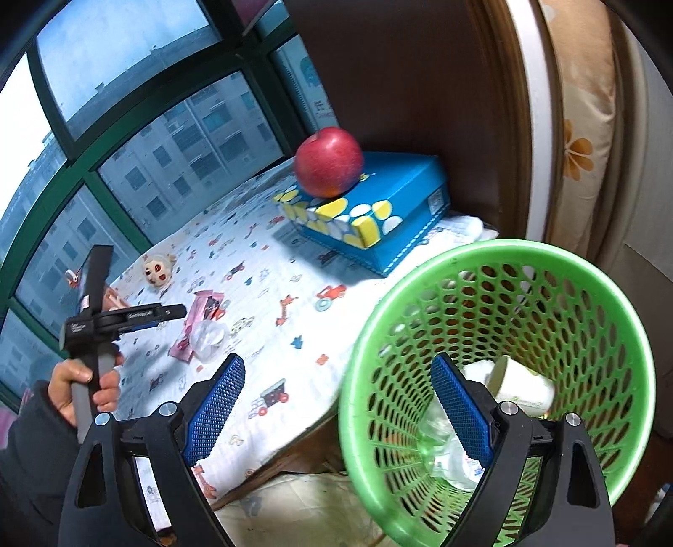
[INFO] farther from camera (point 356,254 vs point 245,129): Point 245,129.
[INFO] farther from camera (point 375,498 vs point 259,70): Point 259,70.
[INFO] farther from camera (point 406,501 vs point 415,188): Point 415,188.
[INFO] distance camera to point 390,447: 7.6in.
